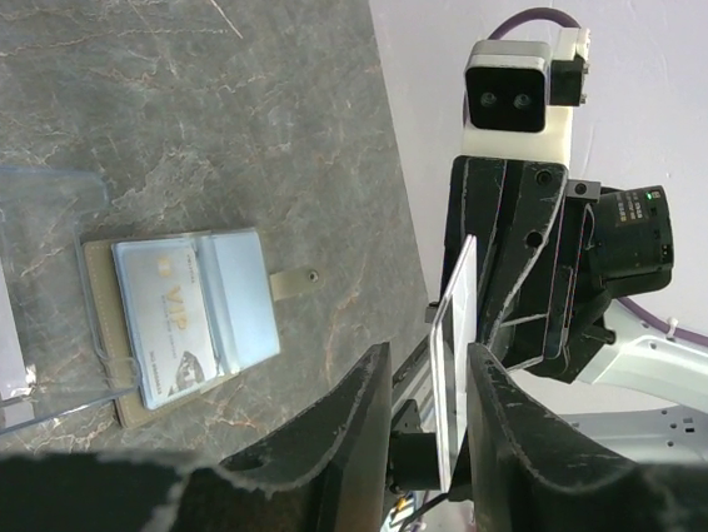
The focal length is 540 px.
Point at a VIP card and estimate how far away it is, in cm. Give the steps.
Position in the image: (159, 278)
Edge pixels: (152, 241), (182, 396)
Size in pixels = √((182 − 152)² + (396 − 241)²) = 158 px
True size ≈ 9.4 cm
Distance = focal length × true size / size in pixels = 540 × 9.4 / 158 = 32.1 cm
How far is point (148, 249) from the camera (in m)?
0.32
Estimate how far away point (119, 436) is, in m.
0.29
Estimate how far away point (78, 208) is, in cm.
28.6
